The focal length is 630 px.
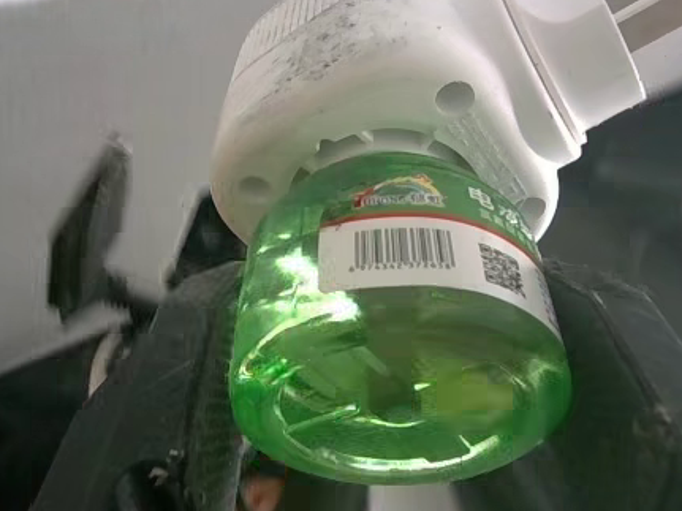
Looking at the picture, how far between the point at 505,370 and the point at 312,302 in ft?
0.079

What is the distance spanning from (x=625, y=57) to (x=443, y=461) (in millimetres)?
72

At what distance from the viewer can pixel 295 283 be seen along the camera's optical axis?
73mm

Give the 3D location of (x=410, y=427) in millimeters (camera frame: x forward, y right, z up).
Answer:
(81, 9, -22)

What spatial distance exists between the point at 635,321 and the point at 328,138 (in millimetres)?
49

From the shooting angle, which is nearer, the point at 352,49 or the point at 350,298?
the point at 350,298

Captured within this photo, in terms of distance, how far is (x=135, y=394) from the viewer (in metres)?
0.068

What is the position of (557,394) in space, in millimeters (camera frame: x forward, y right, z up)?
(76, 26, -17)

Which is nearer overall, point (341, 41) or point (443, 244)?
point (443, 244)

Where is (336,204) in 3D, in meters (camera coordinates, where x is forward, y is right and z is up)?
(0.078, -0.001, 0.006)

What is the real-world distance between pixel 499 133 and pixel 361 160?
26 millimetres

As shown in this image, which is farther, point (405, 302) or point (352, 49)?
point (352, 49)

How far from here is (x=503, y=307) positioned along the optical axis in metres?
0.069

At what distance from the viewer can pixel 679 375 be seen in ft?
0.216

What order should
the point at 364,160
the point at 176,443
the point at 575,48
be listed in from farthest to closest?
the point at 575,48 > the point at 364,160 > the point at 176,443

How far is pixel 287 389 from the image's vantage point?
7.5cm

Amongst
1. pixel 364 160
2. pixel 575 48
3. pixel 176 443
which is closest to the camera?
pixel 176 443

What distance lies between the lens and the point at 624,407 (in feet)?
0.219

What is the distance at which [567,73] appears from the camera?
0.344ft

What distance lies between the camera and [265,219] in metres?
0.086

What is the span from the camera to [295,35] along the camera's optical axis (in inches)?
4.03

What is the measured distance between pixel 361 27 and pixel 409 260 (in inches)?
1.67

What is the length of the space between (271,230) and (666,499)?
0.054 metres
